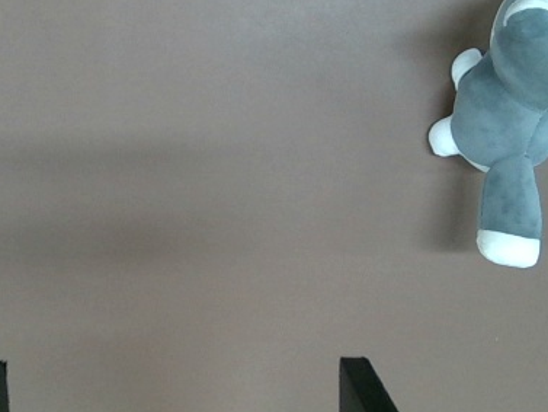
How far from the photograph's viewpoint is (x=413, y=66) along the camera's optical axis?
1.940 feet

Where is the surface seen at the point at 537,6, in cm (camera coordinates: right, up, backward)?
(19.9, 15.2, -43.9)

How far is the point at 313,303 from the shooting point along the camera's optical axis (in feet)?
2.139

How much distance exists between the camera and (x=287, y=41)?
57.5cm

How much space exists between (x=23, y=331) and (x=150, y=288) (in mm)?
158

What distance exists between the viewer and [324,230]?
0.631 metres

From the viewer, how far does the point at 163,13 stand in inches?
21.91

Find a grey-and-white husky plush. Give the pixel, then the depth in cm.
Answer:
(542, 89), 48.1 cm

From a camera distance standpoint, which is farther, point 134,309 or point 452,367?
point 452,367

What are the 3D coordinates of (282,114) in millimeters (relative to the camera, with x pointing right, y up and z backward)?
(8, 97, -594)

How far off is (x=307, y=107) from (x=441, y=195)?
175 mm

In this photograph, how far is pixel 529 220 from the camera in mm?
521

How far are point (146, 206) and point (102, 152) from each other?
75 millimetres

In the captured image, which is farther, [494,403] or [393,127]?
[494,403]

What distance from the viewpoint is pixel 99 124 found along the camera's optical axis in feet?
1.903

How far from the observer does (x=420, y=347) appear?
0.676 meters

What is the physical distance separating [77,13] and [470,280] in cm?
51.4
